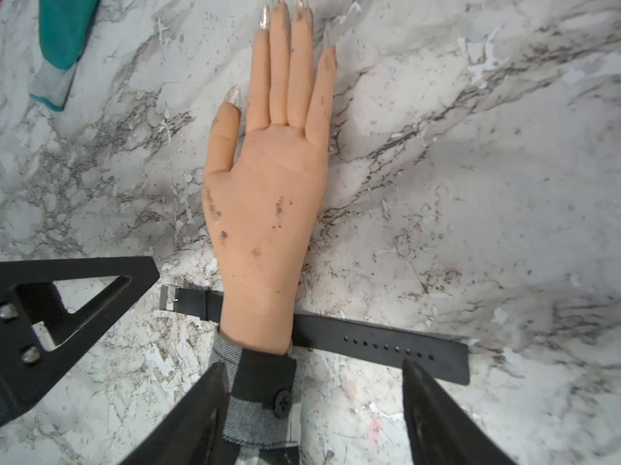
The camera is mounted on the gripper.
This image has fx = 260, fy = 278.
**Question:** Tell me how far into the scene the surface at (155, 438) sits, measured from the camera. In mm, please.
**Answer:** About 63 mm.

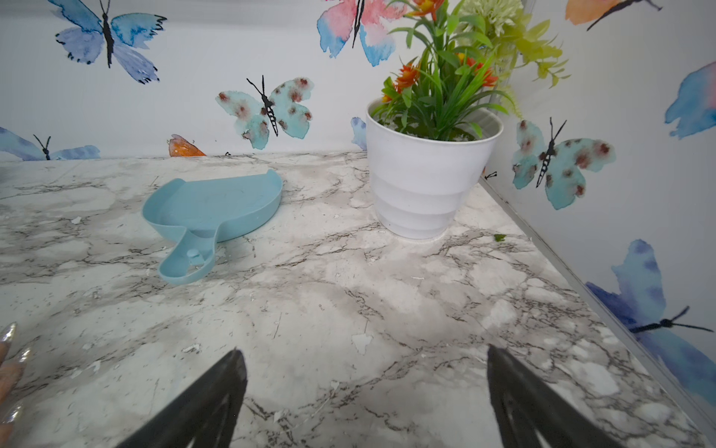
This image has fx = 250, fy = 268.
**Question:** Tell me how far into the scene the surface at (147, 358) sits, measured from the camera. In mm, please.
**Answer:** About 181 mm.

